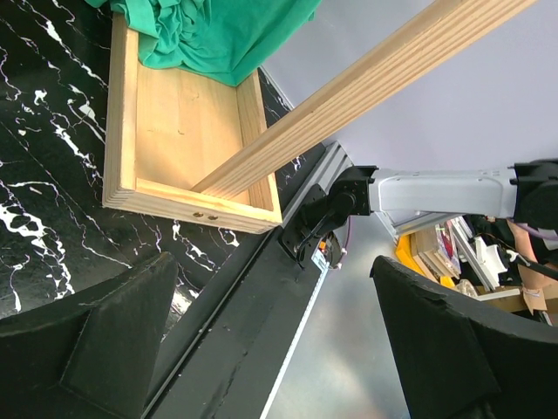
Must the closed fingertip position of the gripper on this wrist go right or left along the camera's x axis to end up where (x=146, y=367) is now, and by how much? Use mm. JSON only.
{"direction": "left", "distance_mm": 43}

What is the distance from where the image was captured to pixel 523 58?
63.7 centimetres

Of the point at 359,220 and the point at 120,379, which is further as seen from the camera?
the point at 359,220

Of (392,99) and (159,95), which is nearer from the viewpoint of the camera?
(159,95)

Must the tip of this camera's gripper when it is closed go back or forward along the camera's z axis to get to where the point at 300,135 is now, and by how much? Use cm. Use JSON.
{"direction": "forward", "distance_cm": 18.4}

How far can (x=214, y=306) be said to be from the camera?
1.430 feet

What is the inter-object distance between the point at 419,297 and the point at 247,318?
1.273ft

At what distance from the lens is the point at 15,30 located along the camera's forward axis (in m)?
0.380

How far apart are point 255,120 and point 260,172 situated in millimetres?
222

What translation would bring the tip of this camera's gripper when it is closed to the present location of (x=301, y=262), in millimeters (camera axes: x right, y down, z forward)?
(37, 65, 428)

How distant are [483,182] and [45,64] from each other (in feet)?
1.851

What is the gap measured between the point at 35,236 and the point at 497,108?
819 millimetres

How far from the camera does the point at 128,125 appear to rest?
1.241ft

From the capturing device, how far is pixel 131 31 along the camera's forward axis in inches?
16.95

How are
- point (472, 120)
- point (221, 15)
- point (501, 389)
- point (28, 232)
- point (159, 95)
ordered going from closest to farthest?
point (501, 389)
point (28, 232)
point (159, 95)
point (221, 15)
point (472, 120)

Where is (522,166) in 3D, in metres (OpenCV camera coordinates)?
(0.335, -0.064, 0.465)

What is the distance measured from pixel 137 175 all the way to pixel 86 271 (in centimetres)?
13.0

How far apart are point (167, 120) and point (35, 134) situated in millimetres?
170

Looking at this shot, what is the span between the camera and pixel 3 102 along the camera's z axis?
1.124 feet

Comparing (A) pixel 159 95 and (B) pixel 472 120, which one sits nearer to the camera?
(A) pixel 159 95

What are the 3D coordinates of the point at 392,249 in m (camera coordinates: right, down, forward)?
(0.286, 0.093, 0.863)

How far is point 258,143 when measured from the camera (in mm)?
349

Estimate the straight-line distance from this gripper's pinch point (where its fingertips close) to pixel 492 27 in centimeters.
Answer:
23.3

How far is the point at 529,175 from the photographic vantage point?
44.8 cm

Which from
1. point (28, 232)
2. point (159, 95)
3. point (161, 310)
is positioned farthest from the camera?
point (159, 95)

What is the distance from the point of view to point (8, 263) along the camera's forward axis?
0.975 feet

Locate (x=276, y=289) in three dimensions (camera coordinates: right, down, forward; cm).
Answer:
(-0.5, 11.7, 51.9)
